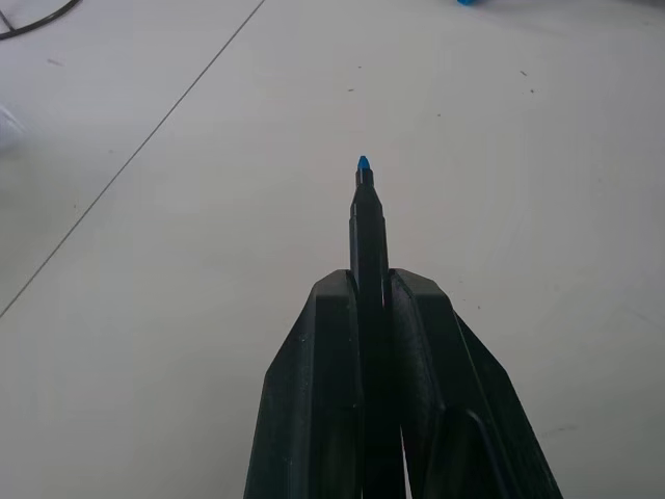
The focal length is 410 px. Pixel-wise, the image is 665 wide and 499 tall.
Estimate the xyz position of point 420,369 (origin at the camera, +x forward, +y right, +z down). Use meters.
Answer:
(0.064, 0.014, 0.019)

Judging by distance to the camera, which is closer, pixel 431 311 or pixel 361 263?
pixel 431 311

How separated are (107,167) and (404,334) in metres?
0.24

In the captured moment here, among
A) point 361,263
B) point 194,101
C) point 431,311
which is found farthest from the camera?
point 194,101

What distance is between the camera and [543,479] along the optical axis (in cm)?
5.5

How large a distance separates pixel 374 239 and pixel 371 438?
0.150 ft

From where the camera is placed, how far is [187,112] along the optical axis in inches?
10.74

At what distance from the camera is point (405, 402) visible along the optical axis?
0.07 metres

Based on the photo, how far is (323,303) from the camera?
7.5 centimetres

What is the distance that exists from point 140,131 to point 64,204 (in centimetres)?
6.6

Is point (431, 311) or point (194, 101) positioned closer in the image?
point (431, 311)

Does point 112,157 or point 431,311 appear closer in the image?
point 431,311

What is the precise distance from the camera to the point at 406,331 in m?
0.07

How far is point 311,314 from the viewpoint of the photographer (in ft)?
0.24

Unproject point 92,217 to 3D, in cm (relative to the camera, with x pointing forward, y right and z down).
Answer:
(23.0, -13.6, -1.9)

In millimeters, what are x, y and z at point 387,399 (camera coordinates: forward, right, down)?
(73, 10, 27)

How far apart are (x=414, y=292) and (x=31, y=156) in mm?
280

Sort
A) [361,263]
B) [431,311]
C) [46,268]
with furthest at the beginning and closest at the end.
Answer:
[46,268], [361,263], [431,311]

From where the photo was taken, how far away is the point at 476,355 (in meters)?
0.07

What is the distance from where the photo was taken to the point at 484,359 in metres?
0.07

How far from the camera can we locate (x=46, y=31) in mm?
326

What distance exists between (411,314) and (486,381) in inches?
0.63

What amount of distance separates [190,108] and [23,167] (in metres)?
0.11
